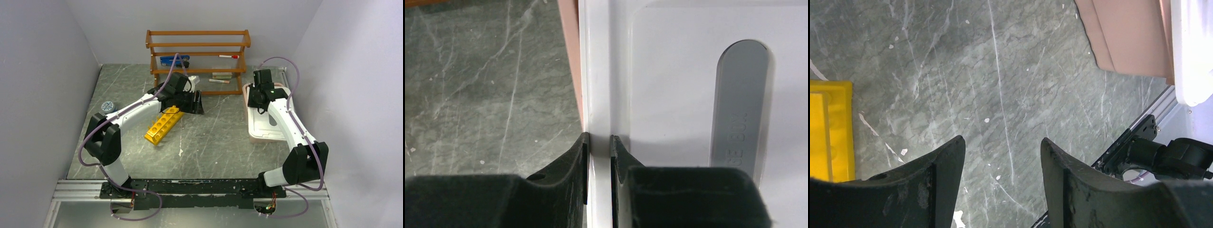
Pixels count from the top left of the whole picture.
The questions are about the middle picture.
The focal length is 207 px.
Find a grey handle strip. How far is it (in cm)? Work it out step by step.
Position in the image: (738, 104)
Edges: (714, 103), (762, 109)
Size in pixels = sqrt((762 - 714)**2 + (109 - 103)**2) = 48 px
Real size ~ 3.7 cm
Distance from the camera = focal length * real size / size in pixels = 207 * 3.7 / 48 = 16.0 cm
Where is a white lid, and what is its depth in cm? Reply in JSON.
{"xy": [671, 85], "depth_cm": 15.0}
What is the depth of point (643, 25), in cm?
14.1
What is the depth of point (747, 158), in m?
0.160
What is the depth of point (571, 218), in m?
0.068
